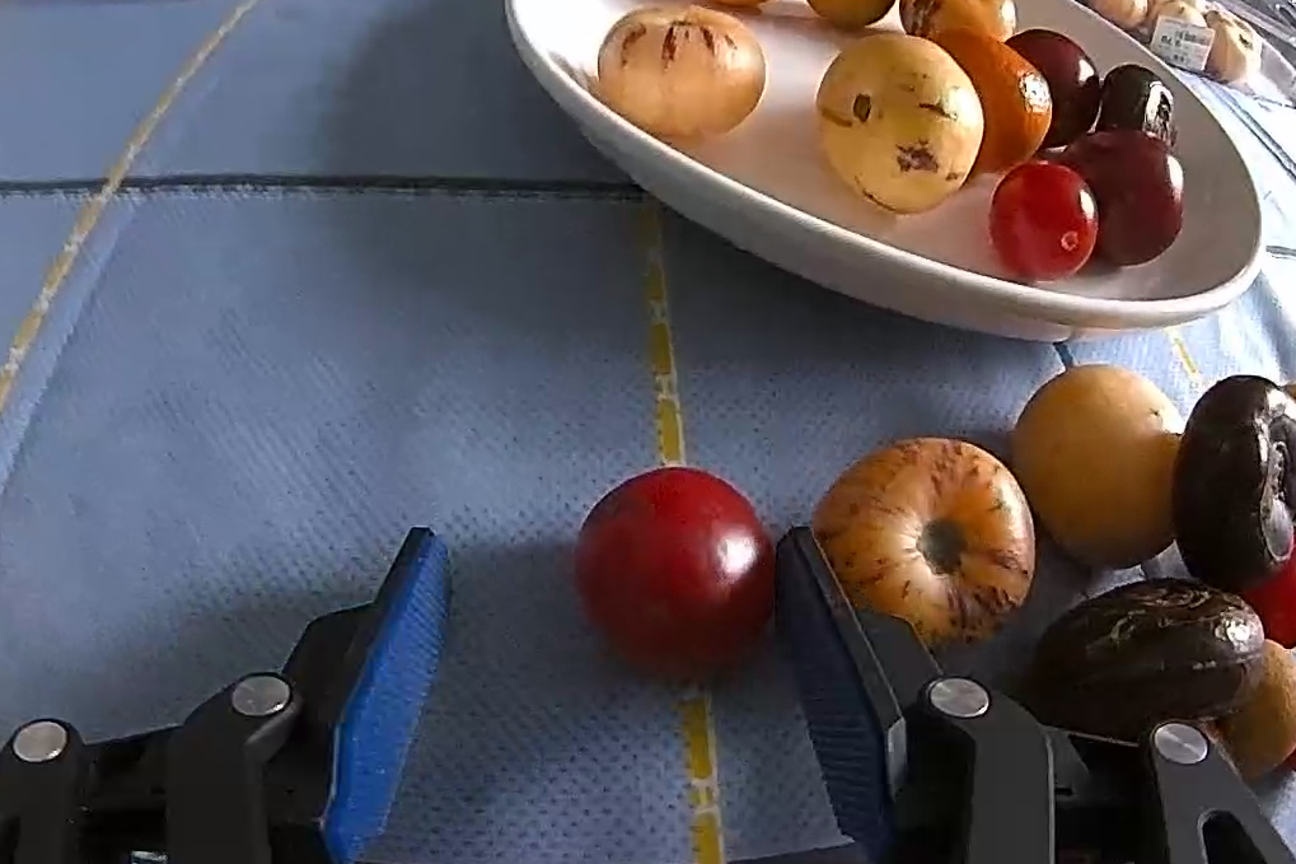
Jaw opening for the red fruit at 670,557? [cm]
roughly 3.0 centimetres
